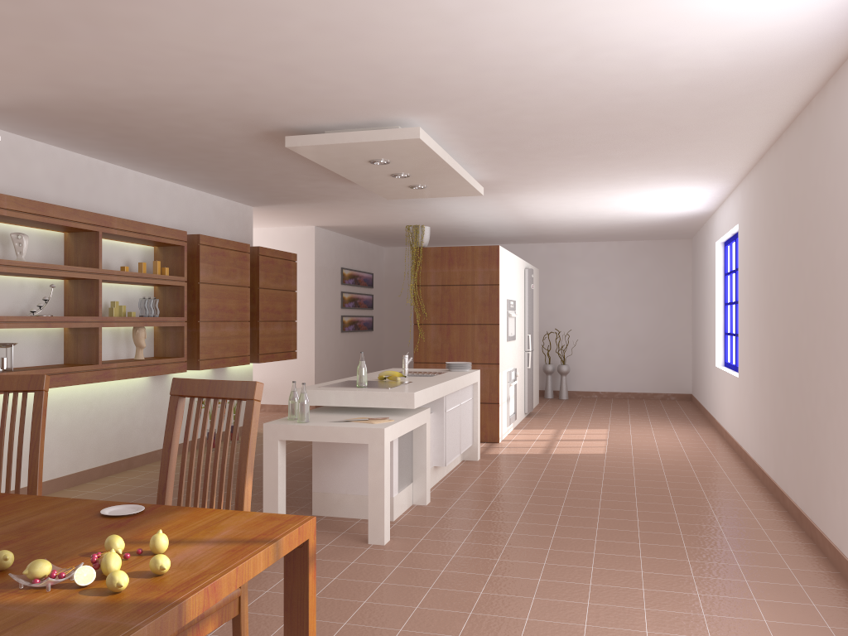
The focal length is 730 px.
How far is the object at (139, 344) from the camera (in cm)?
588.5
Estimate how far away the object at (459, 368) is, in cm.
645.2
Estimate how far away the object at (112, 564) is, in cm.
144.3
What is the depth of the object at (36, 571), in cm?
140.2
